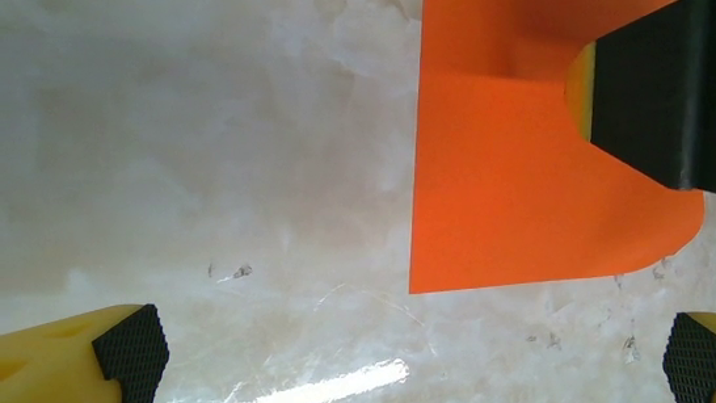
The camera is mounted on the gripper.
| the paper at 525,143 fingertip range | 15.4 centimeters |
